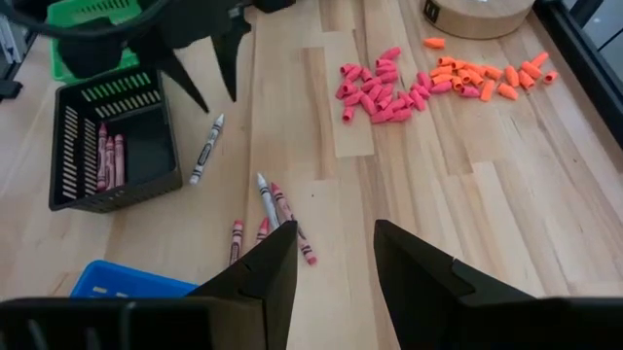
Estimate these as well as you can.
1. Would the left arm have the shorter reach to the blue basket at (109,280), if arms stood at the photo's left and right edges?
yes
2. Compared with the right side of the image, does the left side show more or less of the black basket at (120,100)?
more
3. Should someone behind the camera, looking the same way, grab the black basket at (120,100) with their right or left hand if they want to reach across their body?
right
